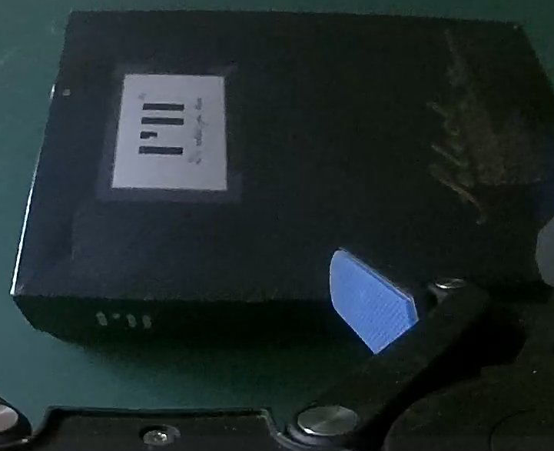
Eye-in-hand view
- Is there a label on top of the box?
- Yes, a pale square one.
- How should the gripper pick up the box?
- Grip it gently by two opposite sides so that it isn't crushed.
- what depth is the box at (298, 157) at
- 24.3 cm
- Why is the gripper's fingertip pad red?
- It's blue, not red.
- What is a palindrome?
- It's a word or phrase that reads the same forwards and backwards, such as "level".
